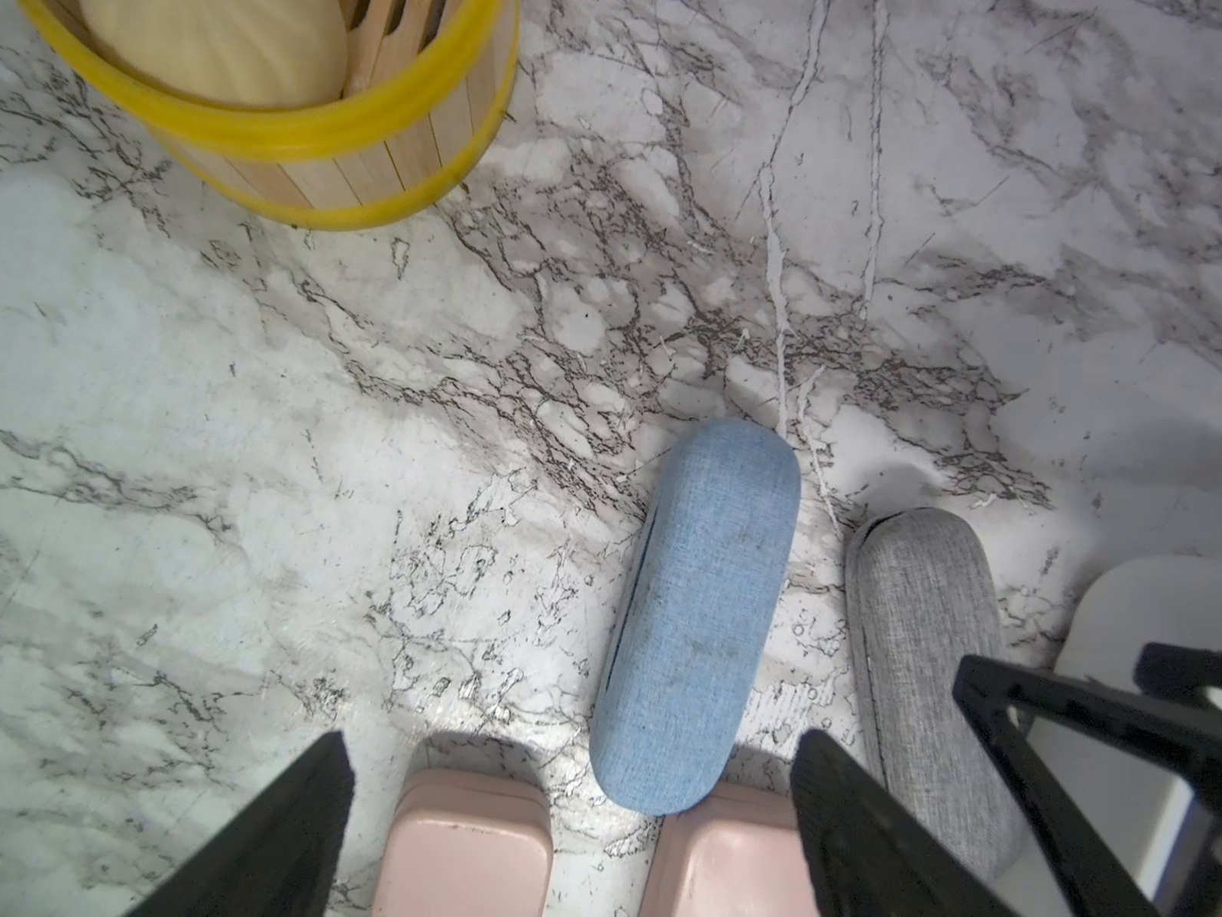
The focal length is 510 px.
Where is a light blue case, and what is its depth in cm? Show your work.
Pixel: (700, 597)
Edge pixels: (635, 810), (752, 423)
Size in pixels = sqrt((752 - 635)^2 + (810 - 423)^2) = 404 px
True size: about 15.4 cm
Depth = focal length * true size / size in pixels = 510 * 15.4 / 404 = 19.4 cm
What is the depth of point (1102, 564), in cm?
25.8
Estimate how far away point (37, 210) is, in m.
0.20
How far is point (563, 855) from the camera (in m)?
0.23
